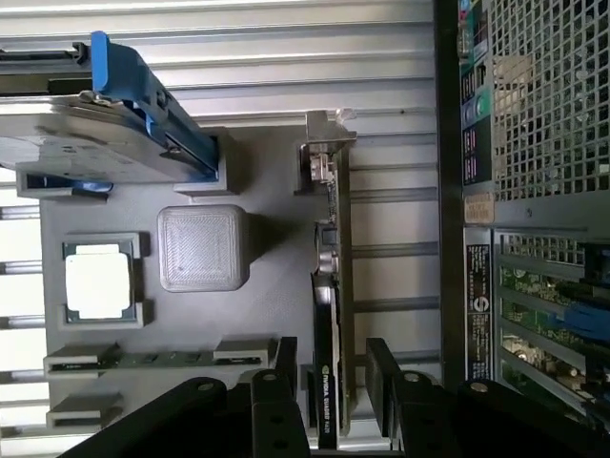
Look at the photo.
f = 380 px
* **measured depth of pixel 519,157:** 18.5 centimetres
* **camera-to-pixel 557,114 distance:** 15.9 centimetres
* **measured distance pixel 557,114 to pixel 441,382:** 18.5 centimetres
